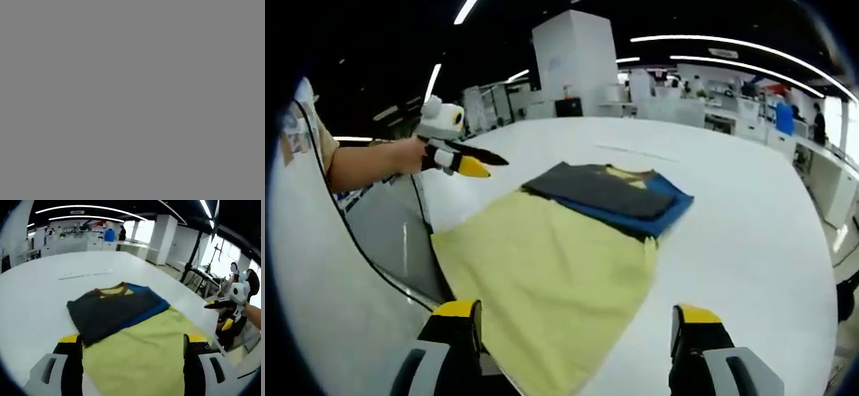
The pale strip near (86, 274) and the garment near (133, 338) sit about 38 centimetres from each other.
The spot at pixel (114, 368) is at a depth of 15 centimetres.
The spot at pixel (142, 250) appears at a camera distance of 281 centimetres.
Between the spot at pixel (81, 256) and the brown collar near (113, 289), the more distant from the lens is the spot at pixel (81, 256).
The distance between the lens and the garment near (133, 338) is 22 centimetres.
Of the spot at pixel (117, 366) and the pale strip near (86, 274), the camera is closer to the spot at pixel (117, 366).
